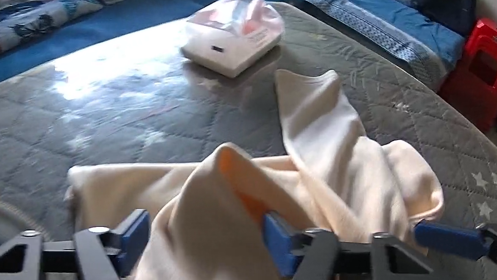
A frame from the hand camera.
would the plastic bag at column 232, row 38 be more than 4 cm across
yep
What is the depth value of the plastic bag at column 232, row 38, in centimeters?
33.7 cm
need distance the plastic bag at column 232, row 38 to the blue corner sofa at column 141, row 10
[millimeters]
1196 mm
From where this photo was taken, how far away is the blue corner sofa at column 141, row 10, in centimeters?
137.3 cm
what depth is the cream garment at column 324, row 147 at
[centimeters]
25.5 cm
